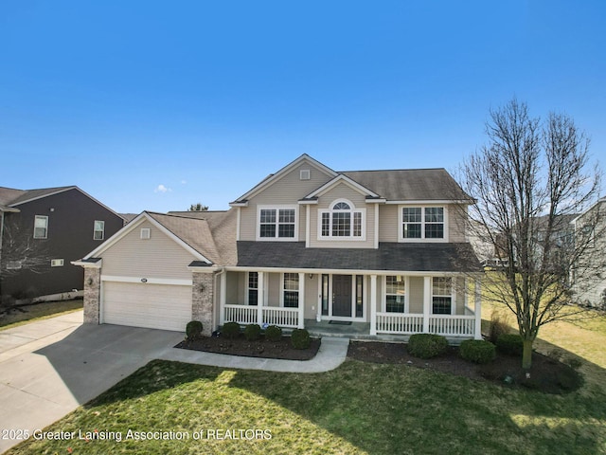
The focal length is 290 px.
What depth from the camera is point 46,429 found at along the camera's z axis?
21.2 ft

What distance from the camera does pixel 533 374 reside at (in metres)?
8.91

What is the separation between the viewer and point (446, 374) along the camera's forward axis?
8.96 meters

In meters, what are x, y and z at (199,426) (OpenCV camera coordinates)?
(-2.34, 4.47, 6.51)

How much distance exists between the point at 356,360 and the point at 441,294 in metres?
5.48

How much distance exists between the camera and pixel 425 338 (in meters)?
10.2

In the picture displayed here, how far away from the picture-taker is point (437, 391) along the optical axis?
26.4 feet

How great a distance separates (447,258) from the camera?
39.6ft

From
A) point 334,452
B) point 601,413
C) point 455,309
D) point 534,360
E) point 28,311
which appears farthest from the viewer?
point 28,311

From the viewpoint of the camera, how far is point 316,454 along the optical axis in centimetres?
561

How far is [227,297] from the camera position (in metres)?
13.9

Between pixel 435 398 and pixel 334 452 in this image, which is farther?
pixel 435 398

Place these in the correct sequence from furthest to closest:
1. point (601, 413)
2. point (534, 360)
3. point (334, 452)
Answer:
1. point (534, 360)
2. point (601, 413)
3. point (334, 452)

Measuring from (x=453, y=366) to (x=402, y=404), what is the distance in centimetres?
319

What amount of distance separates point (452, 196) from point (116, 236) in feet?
49.9

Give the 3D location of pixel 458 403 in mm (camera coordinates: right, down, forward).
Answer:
(4036, 4552, 7480)

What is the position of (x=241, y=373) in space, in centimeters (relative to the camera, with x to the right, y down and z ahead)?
(-191, 457, 901)

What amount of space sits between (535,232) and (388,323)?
6.13m

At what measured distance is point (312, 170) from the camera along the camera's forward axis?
585 inches

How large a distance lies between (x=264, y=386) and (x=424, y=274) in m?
7.10

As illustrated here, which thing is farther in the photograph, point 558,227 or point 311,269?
point 311,269

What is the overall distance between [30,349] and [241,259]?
843 centimetres

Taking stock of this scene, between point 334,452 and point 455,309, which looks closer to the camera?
point 334,452
